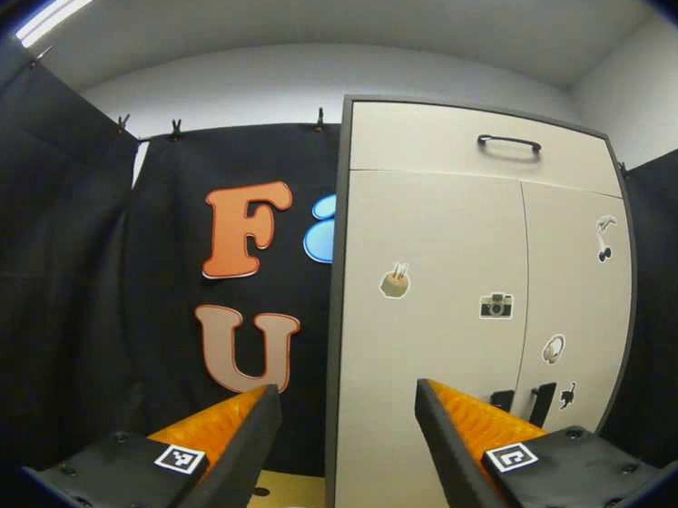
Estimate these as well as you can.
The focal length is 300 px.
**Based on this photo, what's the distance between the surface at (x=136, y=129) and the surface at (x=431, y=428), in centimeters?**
approximately 222.7cm

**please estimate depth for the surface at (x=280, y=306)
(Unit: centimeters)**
approximately 81.8cm

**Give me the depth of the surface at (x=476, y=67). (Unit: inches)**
approximately 62.4in

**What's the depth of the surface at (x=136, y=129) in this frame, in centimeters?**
approximately 145.0cm

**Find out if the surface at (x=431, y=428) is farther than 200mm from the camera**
no

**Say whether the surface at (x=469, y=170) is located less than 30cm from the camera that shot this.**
no

